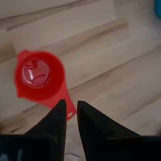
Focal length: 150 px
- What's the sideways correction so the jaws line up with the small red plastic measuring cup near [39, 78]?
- 4 cm left
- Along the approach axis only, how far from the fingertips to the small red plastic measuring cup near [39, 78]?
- about 14 cm
